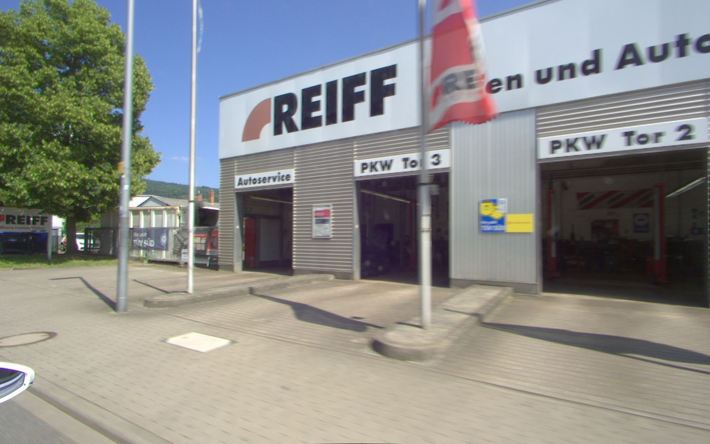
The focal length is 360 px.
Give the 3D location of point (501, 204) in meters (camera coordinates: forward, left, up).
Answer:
(8.93, -3.60, 0.57)

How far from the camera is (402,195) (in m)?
17.2

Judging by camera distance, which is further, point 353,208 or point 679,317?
point 353,208

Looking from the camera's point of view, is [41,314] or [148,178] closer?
[41,314]

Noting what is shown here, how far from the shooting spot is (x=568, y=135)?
8181 mm

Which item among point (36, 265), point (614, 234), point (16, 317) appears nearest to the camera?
point (16, 317)

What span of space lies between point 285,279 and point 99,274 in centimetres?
676

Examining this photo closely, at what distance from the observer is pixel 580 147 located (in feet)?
26.5

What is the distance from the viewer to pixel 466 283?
367 inches

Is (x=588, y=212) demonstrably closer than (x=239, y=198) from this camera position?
No

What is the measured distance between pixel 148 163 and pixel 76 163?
5368 millimetres

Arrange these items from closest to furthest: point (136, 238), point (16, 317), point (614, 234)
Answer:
point (16, 317)
point (614, 234)
point (136, 238)

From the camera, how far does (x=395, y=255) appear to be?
65.6 ft

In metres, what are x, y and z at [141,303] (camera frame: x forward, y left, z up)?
(7.23, 4.27, -1.44)

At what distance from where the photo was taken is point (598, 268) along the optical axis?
50.2ft

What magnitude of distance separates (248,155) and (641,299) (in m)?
12.5

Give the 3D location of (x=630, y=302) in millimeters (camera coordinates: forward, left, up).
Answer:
(7740, -5856, -1511)

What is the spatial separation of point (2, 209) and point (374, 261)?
1579 centimetres

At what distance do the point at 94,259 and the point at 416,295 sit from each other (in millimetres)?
16069

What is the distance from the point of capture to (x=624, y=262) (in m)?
14.7

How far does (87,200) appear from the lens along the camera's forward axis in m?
15.5

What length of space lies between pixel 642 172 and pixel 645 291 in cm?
777

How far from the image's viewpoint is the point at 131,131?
6.70 m
